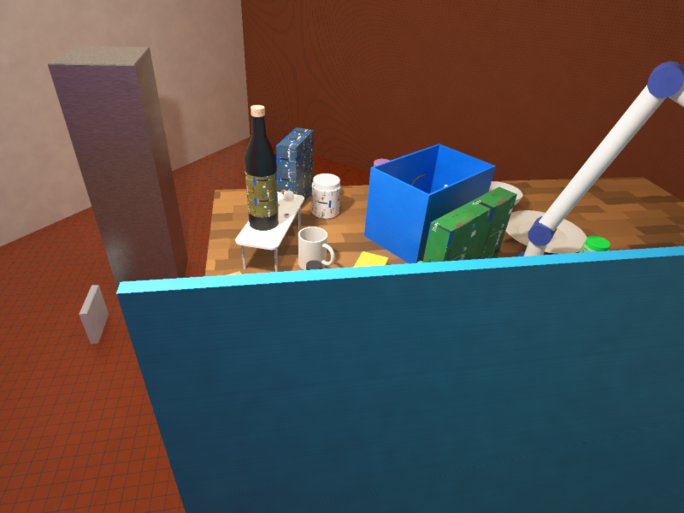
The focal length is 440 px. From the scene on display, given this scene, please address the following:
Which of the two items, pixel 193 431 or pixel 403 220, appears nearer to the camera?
pixel 193 431

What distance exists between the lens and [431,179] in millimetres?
1419

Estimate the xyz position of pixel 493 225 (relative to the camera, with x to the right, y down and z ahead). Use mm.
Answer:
(392, -81, 1140)

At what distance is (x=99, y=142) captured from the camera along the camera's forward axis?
188.6cm

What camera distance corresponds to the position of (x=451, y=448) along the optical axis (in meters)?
0.80

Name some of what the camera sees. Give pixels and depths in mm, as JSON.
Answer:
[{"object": "jar", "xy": [326, 196], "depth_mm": 1333}, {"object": "mug", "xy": [314, 248], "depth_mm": 1122}, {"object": "box", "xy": [296, 162], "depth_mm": 1305}]

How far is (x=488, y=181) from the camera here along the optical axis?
1.26 metres

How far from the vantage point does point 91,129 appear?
1.85m

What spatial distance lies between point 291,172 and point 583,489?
1104 mm

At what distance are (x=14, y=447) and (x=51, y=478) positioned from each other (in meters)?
0.23

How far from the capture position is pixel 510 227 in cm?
138.1

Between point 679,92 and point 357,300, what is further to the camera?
point 679,92

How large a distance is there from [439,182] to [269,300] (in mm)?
1011

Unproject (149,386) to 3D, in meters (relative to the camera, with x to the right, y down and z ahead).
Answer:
(-0.249, 0.167, 0.571)

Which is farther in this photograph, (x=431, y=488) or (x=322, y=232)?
(x=322, y=232)

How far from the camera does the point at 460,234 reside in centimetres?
102.4

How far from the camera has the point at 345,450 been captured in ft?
2.44

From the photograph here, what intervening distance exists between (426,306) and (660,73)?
71.0 centimetres
